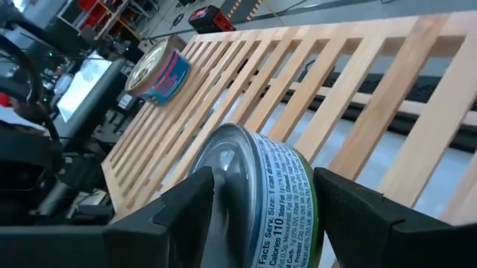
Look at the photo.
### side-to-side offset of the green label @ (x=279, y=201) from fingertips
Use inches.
Right by 0.1 inches

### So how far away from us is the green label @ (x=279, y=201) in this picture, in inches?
Around 3.3 inches

